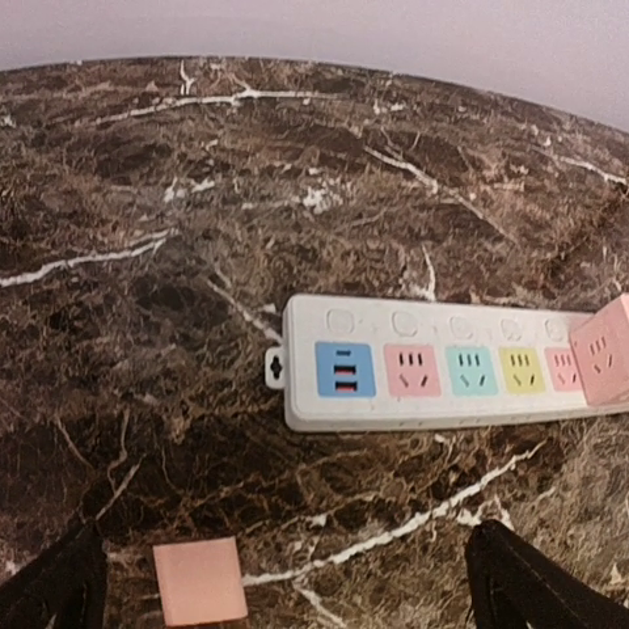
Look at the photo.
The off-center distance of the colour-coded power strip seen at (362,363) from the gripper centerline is 4.2 cm to the right.
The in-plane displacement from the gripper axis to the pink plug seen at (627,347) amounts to 21.7 cm to the right and 2.4 cm down.
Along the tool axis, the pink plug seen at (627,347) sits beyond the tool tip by 14.0 cm.
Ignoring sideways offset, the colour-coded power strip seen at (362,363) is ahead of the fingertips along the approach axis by 16.0 cm.
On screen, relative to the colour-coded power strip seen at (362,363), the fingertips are lower.
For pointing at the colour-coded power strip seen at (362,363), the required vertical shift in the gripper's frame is down.
